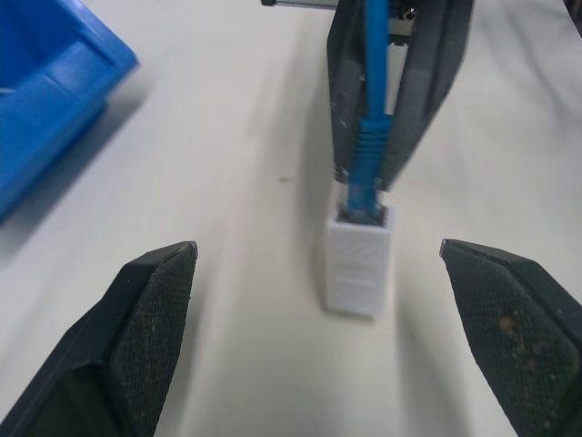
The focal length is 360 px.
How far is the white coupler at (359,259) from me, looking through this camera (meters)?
0.109 meters
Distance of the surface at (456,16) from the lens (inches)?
3.7 inches
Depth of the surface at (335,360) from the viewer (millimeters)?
119 millimeters
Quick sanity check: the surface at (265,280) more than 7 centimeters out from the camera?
yes
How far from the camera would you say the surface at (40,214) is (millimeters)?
174 millimeters
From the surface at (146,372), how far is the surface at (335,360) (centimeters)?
6.9 centimeters
